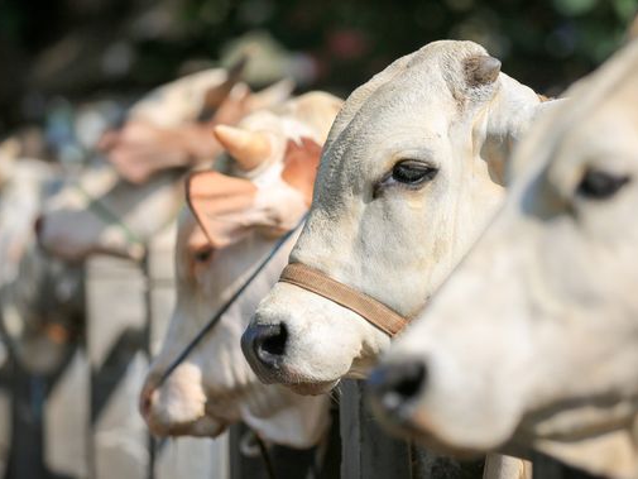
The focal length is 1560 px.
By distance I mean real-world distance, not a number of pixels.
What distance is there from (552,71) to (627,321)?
833 centimetres

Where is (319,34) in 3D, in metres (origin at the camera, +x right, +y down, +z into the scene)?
(0.00, -1.48, 11.27)

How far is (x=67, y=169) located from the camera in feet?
32.0

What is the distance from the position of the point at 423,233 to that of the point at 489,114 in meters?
0.33

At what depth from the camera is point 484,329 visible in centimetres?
234

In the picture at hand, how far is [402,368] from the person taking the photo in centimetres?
232

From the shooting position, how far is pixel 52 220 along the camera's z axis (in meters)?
7.10

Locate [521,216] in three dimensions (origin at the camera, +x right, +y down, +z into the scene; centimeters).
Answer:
(32, -4, 244)

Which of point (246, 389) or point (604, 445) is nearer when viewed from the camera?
point (604, 445)

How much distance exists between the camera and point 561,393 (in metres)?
2.34

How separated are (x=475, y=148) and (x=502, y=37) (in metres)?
7.23

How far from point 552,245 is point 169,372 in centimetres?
259

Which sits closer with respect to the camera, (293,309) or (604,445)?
(604,445)

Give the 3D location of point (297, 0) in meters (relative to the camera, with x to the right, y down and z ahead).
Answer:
(-0.16, -1.77, 11.56)

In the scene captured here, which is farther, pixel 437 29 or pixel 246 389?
pixel 437 29

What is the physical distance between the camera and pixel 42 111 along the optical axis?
1361cm

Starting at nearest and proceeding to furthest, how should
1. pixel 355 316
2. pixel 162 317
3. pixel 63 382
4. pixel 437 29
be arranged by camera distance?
pixel 355 316 < pixel 162 317 < pixel 63 382 < pixel 437 29

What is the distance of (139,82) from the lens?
39.7 feet

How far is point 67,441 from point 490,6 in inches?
183

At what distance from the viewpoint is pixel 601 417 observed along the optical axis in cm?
236

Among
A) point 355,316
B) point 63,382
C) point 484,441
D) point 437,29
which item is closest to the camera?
point 484,441

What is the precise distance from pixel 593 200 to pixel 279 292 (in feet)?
4.47

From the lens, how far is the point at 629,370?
2315mm
